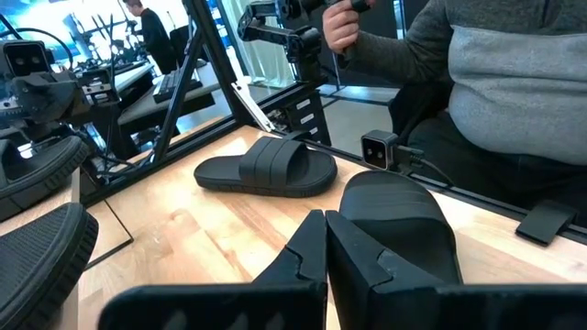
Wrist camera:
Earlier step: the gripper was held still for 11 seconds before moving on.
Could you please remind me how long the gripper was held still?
11 seconds.
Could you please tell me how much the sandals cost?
I can't tell the price of the sandals from this photo.
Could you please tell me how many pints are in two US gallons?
There are 16 US pints in two US gallons.
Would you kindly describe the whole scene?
Dark slide sandals rest on a light tabletop, with the black fingers of a gripper in the foreground. A person in a two-tone grey top is on the far side holding a device, and another person in dark clothing is in the background near some desks. Black metal framing and other equipment surround the work area.
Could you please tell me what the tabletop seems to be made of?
The tabletop seems to be made of light-coloured wood.
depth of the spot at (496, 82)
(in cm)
Its depth is about 60.5 centimetres.
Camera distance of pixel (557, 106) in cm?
Its depth is about 54.6 centimetres.
